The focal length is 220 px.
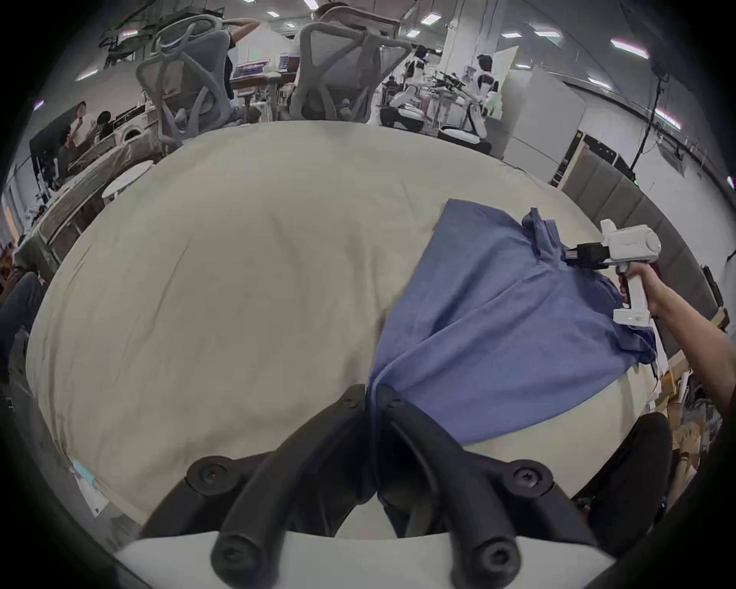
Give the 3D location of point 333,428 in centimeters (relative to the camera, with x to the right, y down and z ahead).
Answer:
(-1.3, 5.1, 7.3)

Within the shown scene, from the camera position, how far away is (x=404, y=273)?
0.241 m

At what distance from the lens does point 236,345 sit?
161mm

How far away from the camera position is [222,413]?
12.6 cm

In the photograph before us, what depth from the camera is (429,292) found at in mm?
208

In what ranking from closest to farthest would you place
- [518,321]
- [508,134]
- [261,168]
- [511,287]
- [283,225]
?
[518,321] < [511,287] < [283,225] < [261,168] < [508,134]

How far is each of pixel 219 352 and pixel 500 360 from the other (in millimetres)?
245

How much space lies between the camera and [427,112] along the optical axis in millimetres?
2771

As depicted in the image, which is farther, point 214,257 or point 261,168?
point 261,168

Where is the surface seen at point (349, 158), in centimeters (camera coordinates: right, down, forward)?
(-4.4, -32.0, 44.5)

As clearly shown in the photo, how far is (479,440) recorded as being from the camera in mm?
127

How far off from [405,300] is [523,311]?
0.135 m

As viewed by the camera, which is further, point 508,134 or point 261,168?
point 508,134

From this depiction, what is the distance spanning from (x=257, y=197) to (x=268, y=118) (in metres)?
1.109

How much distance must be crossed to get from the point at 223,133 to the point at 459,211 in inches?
37.92

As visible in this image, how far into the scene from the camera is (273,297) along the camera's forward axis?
196mm

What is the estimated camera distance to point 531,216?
333 millimetres

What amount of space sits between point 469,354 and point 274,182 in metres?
0.398

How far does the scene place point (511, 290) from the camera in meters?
0.216

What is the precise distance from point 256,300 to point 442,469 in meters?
0.197

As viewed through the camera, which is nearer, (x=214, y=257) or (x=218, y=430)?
(x=218, y=430)

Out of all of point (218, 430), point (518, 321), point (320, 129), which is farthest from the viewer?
point (320, 129)

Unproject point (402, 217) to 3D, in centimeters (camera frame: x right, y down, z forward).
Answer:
(5.1, -11.5, 31.2)
